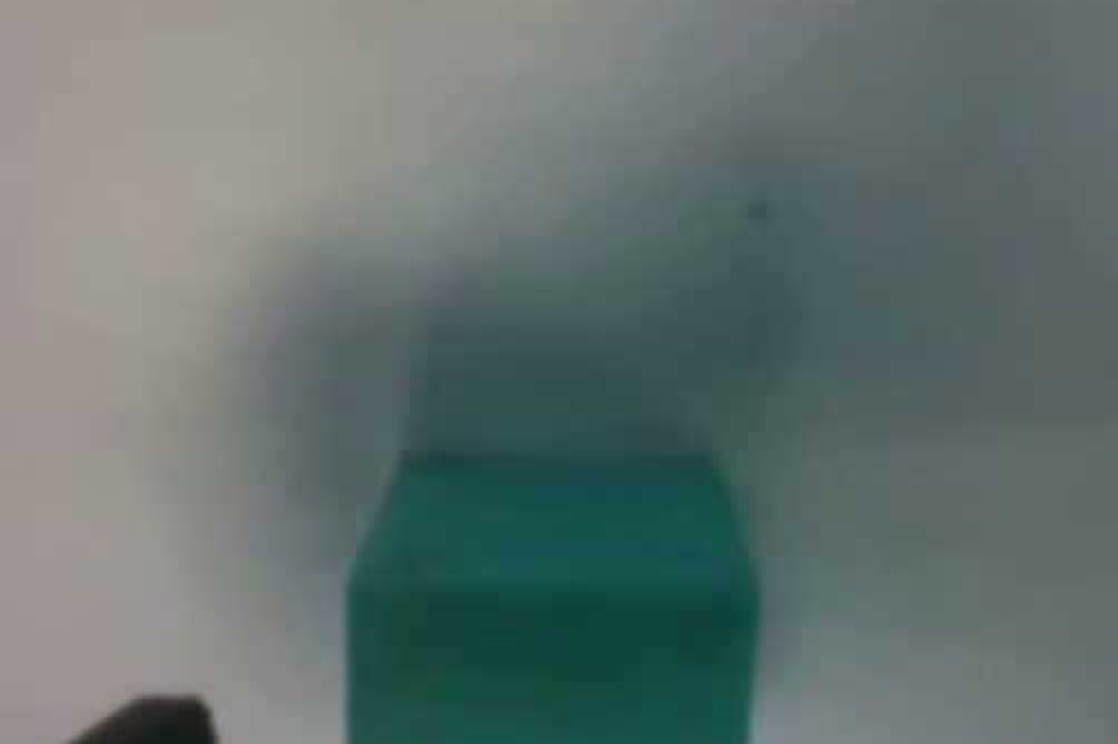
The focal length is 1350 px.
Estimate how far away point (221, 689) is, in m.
0.17
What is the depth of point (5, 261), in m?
0.16
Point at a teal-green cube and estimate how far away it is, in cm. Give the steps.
Position in the image: (551, 609)
Opposite edges: (350, 690), (751, 690)
Apparent span = 751 - 350 = 401 px
Physical span ≈ 4.0 cm
Depth = focal length · physical span / apparent span = 1350 · 4.0 / 401 = 13.5 cm
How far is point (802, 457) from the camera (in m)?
0.18
